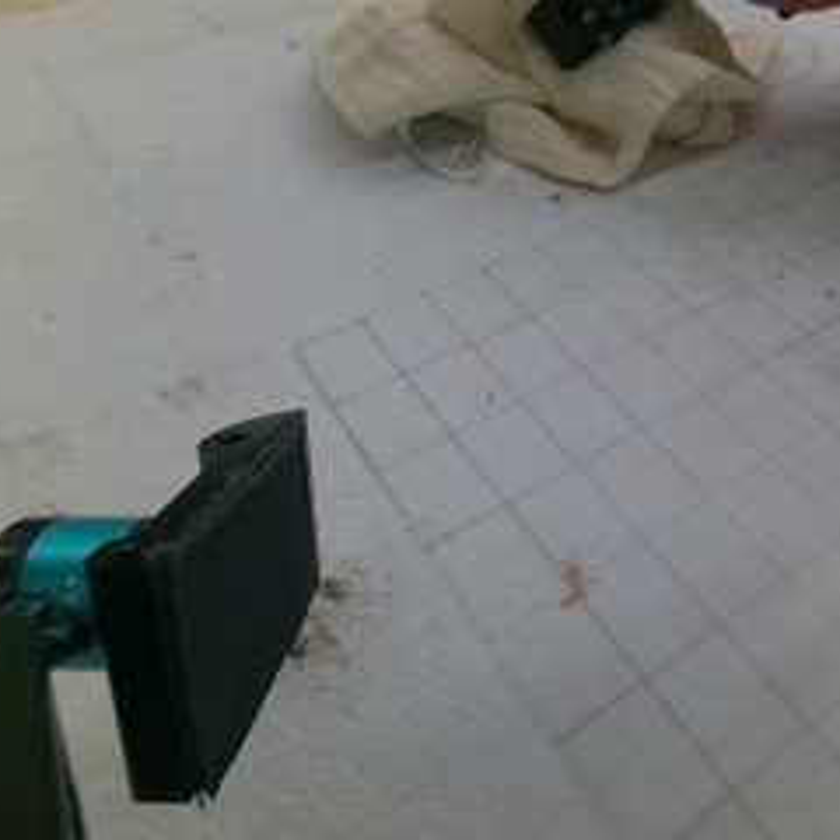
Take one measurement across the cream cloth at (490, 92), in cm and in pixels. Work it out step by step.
True size ≈ 14.4 cm
Edges: (327, 92), (757, 92)
Size in the image = 757 - 327 = 430 px
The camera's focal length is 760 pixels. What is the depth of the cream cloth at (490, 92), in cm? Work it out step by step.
Distance from the camera = focal length × true size / size in the image = 760 × 14.4 / 430 = 25.5 cm
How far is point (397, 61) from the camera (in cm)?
24.1
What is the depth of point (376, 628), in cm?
14.9
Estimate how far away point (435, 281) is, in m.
0.217
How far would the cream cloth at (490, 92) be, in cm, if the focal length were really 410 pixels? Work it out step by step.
Distance from the camera = focal length × true size / size in the image = 410 × 14.4 / 430 = 13.7 cm
